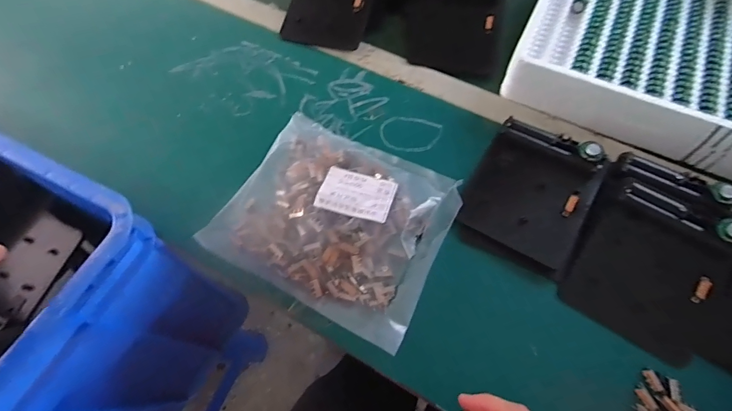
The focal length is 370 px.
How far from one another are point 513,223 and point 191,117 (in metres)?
0.382

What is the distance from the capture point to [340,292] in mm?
338

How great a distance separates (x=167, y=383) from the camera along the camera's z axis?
50.3 cm

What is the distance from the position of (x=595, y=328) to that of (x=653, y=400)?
63 mm

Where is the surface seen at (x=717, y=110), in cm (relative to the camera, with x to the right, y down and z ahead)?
(35.8, -9.6, 37.6)

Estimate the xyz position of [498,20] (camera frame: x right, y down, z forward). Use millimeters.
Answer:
(168, -235, 474)

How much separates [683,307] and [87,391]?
1.817 ft

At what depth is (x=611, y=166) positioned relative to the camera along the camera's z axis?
356mm

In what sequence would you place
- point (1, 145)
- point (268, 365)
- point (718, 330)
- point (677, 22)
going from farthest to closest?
point (268, 365)
point (677, 22)
point (1, 145)
point (718, 330)

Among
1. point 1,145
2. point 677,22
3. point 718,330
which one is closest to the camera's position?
point 718,330

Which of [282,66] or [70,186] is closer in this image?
[70,186]

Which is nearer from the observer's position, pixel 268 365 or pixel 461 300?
pixel 461 300

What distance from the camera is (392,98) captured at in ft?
1.479

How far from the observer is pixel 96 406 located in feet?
1.256

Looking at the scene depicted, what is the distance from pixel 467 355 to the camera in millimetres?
324

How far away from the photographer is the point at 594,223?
13.88 inches

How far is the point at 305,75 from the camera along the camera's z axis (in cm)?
47.3

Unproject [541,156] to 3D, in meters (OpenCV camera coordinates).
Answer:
(0.177, -0.049, 0.374)

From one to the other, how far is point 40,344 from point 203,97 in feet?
0.983

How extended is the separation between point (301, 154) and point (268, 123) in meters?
0.070

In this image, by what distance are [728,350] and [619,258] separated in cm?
10.4

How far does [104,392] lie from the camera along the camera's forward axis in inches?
15.25

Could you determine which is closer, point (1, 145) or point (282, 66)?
point (1, 145)
